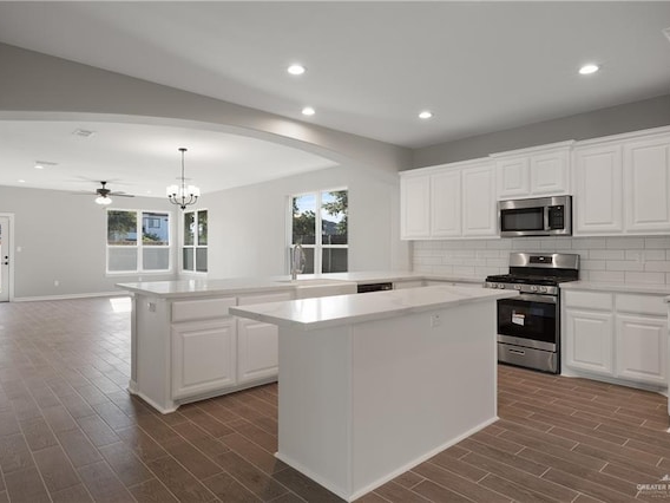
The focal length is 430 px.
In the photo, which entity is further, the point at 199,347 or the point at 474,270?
the point at 474,270

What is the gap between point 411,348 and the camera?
2435 mm

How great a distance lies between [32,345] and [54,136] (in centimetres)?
266

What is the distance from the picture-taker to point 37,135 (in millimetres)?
5275

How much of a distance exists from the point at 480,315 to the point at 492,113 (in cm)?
254

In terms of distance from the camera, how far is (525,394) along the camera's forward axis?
11.9 feet

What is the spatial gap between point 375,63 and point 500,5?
1.01m

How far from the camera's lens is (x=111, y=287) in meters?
10.8

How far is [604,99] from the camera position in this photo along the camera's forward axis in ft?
13.5

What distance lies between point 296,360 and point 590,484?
5.44 ft

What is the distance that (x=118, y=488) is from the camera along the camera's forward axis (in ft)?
7.14

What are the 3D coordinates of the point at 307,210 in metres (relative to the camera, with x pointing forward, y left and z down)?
(8.15, 0.53, -0.78)

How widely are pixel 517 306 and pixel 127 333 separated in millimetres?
5082

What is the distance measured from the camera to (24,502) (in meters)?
2.06

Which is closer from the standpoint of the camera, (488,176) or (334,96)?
(334,96)

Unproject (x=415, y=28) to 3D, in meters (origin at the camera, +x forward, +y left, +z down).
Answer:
(2.77, -0.52, -1.44)

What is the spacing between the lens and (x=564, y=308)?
4.12 meters

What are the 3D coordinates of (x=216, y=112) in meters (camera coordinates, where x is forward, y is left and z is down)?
(4.01, 1.12, -1.31)

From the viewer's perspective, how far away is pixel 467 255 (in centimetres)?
556

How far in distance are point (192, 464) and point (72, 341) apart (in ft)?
13.4

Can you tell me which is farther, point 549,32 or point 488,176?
point 488,176

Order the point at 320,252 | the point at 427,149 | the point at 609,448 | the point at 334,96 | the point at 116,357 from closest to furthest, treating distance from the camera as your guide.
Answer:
the point at 609,448 < the point at 334,96 < the point at 116,357 < the point at 427,149 < the point at 320,252

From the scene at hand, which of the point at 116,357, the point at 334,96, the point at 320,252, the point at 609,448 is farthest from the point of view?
the point at 320,252
